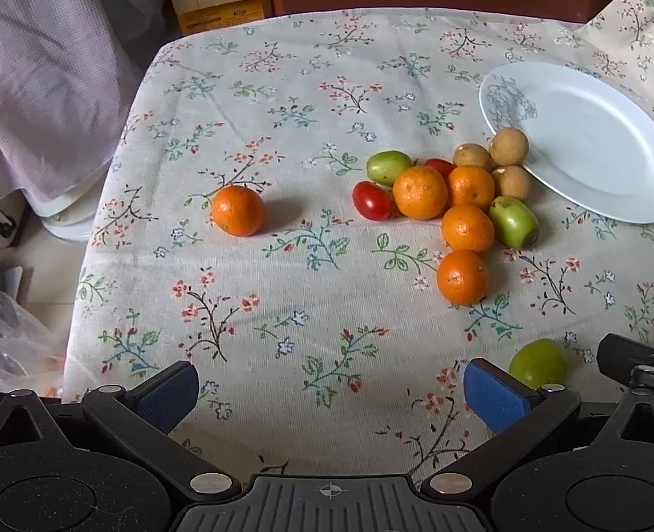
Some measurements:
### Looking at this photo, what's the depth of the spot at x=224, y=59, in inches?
14.9 in.

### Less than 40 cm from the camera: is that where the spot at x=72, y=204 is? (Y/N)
N

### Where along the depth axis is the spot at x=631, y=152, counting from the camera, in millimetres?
It's 287 mm away.

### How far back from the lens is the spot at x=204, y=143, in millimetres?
The spot at x=204, y=143 sits about 309 mm away.

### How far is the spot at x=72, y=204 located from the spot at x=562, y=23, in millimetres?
Somewhere around 802 mm.

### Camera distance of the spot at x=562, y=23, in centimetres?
I'd estimate 39.1 cm.

